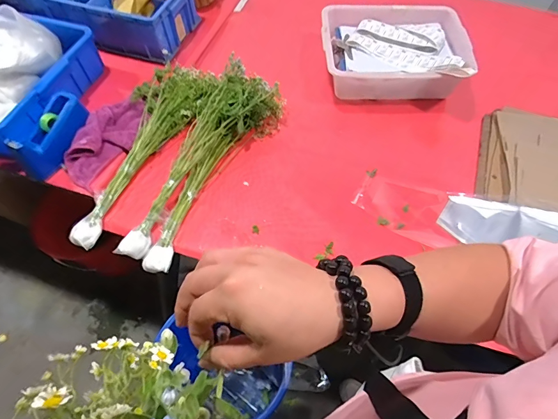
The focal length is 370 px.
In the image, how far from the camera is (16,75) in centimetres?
101.3

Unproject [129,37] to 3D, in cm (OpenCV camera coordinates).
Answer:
(-42.7, -49.4, 110.5)

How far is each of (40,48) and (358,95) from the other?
34.36 inches

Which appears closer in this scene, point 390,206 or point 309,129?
point 390,206

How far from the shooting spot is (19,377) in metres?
1.452

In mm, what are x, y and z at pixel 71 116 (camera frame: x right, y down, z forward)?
(-502, -226, 940)

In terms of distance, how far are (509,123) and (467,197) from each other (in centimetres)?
27.2

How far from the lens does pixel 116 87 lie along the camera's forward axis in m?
1.163

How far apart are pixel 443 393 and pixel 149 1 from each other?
1.195 metres

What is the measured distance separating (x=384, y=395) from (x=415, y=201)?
610 millimetres

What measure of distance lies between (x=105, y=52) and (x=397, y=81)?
85.0 centimetres

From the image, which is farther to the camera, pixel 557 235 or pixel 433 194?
pixel 433 194

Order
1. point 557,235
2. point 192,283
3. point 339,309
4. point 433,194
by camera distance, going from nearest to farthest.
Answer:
1. point 339,309
2. point 192,283
3. point 557,235
4. point 433,194

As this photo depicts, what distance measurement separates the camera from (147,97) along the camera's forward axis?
3.336 feet

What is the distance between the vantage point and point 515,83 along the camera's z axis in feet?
3.525

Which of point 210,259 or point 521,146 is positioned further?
point 521,146

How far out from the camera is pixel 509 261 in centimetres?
32.9

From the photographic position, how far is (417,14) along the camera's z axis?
1.088 meters

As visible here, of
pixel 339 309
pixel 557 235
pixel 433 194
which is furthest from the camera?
pixel 433 194

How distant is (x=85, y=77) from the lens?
1.065 m

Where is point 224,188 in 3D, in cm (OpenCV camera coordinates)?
(-13.2, -5.2, 92.3)

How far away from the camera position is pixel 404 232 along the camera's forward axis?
0.844m

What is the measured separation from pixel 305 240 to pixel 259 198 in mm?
161
